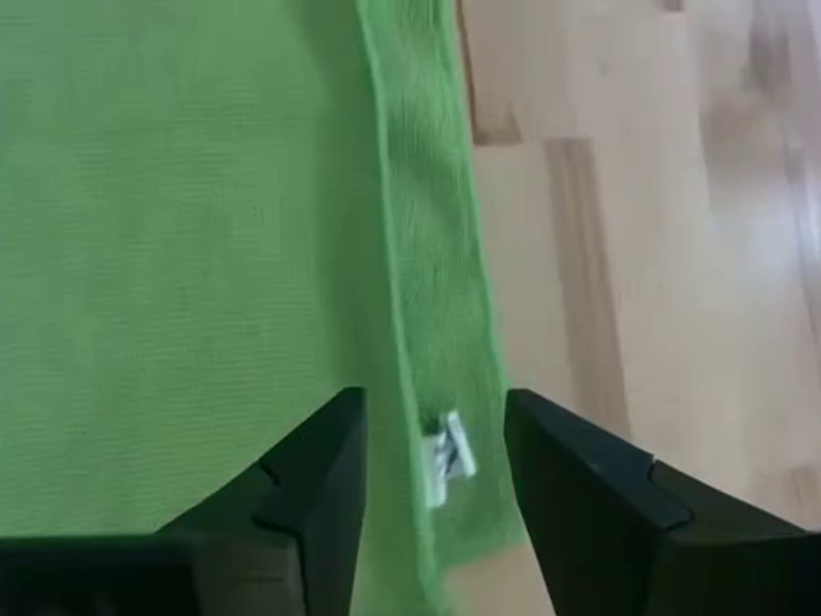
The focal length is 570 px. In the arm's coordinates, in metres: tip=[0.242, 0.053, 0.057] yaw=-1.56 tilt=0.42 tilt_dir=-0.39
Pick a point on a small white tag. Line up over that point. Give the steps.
Small white tag: at (449, 453)
Spot straight below the gripper: (393, 382)
Gap right in the image ≈ 0.018 m
Gap up in the image ≈ -0.022 m
Image right, in the arm's axes = (cos(yaw), sin(yaw)) = (cos(-1.56), sin(-1.56)) = (0.011, -1.000)
Image up, in the arm's axes = (-sin(yaw), cos(yaw)) = (1.000, 0.011)
Move = gap right · image right + gap up · image up = 0.018 · (0.011, -1.000) + (-0.022) · (1.000, 0.011) = (-0.022, -0.018) m
Target = tip + move = (0.242, 0.053) + (-0.022, -0.018) = (0.220, 0.035) m
Length of the move = √((-0.022)² + (-0.018)²) = 0.028 m
Lined up to begin with (within 0.02 m)? 0.028 ≥ 0.02, so no
